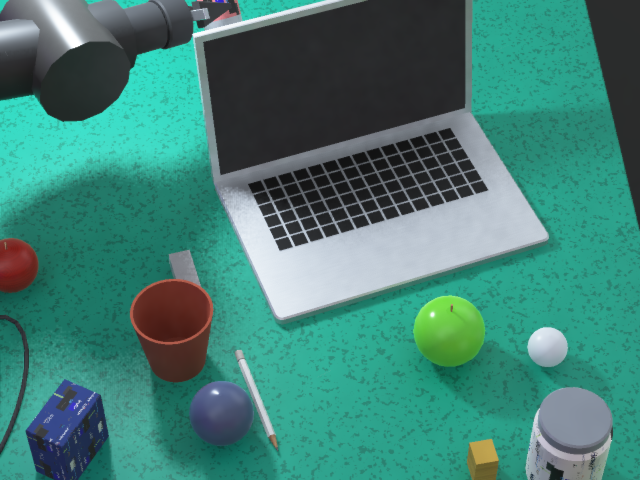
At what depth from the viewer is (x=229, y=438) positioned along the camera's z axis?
1.541m

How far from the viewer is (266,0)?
2039mm

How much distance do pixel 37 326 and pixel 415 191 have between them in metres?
0.467

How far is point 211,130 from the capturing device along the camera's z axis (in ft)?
5.763

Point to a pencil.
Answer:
[256, 397]

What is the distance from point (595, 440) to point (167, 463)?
0.438 metres

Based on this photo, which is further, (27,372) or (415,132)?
(415,132)

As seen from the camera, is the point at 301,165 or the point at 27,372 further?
the point at 301,165

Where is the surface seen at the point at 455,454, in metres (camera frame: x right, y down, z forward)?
(0.140, 0.222, 1.569)

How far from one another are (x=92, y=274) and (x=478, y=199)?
0.459 meters

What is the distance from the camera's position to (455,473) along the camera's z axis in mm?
1554

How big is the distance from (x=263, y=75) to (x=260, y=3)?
0.327 meters

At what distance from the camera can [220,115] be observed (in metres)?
1.748

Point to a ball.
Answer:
(221, 413)

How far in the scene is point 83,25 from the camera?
1617 mm

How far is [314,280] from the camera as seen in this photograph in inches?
67.17

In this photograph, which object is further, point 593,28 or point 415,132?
point 593,28

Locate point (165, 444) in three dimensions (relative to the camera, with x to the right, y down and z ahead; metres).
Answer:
(-0.161, 0.213, 1.578)

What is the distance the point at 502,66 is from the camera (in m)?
1.953
